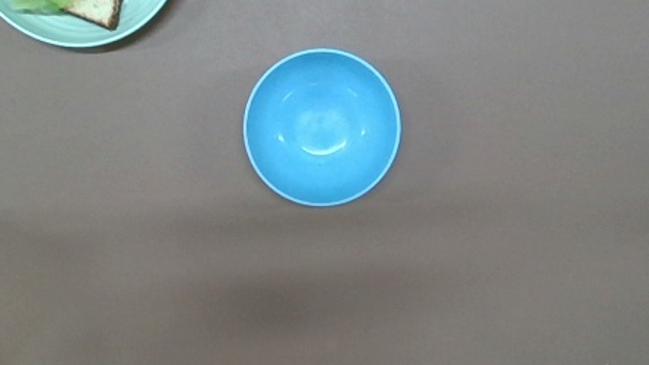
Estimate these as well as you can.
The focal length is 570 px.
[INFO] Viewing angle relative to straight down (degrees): 9
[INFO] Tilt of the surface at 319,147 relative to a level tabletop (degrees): 2
